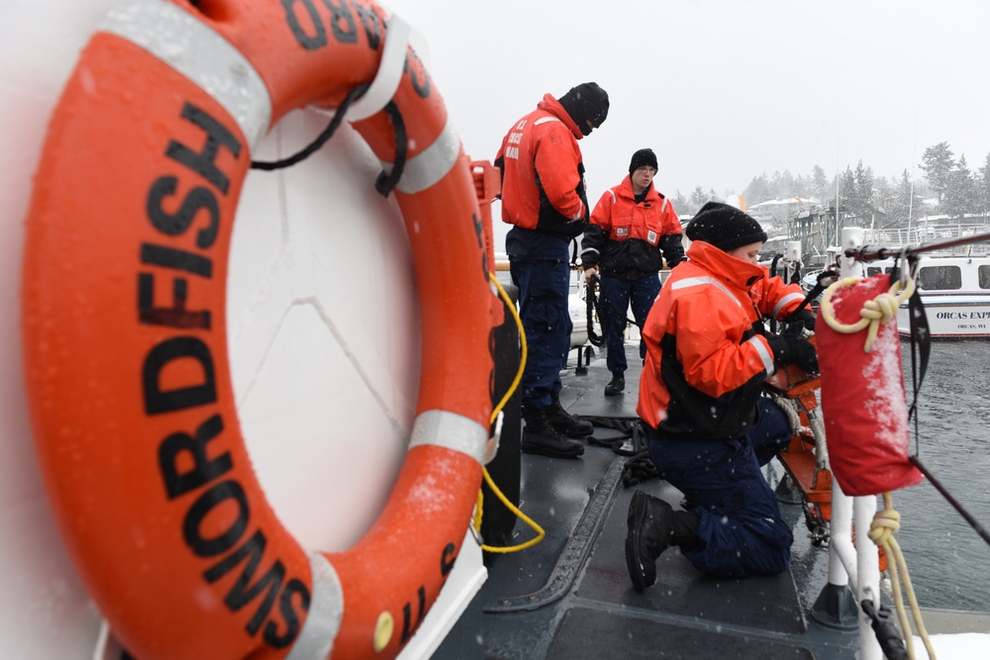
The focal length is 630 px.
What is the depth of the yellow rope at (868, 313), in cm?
132.0
